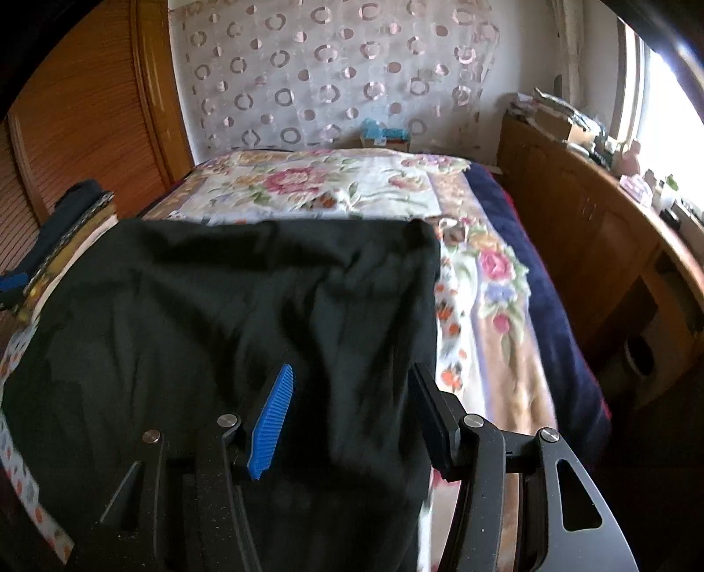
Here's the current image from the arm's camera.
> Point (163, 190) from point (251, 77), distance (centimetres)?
106
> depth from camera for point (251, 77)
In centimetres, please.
131
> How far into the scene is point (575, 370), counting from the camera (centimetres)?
43
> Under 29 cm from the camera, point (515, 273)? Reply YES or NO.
NO
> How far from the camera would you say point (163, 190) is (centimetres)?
101
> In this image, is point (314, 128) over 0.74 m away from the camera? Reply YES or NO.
YES
